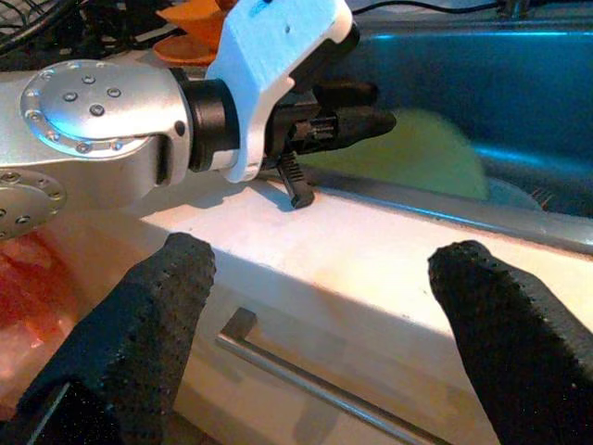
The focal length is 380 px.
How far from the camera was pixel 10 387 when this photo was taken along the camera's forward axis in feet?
1.469

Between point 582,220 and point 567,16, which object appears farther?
point 567,16

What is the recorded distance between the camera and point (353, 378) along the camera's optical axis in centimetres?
22.1

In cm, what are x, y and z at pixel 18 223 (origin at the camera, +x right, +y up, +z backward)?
(-11.6, -0.3, -15.6)

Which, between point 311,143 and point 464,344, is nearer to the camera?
point 464,344

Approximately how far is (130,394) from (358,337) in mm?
142

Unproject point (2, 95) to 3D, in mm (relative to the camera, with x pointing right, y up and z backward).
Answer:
(-119, 49, -151)

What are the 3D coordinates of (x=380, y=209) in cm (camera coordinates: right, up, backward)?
(4.9, 0.5, -21.4)

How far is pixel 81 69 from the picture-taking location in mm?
162

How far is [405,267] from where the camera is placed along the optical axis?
18.0 centimetres

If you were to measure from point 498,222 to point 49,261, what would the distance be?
0.505 metres

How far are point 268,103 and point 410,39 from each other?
16.05 inches

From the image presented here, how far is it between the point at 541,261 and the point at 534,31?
1.260ft

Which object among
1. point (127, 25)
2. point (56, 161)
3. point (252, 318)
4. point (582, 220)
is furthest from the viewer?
point (127, 25)

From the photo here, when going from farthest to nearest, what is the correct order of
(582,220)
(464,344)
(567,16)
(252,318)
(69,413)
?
(567,16), (252,318), (582,220), (464,344), (69,413)

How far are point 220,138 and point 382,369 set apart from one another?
145 millimetres

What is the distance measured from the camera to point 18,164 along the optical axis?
14.0 centimetres

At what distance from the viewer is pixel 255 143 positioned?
185 mm

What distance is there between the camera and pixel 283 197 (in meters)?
0.237

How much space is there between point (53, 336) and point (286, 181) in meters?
0.455

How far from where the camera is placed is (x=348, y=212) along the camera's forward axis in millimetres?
216

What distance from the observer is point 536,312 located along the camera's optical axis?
67 mm

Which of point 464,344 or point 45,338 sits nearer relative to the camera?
point 464,344
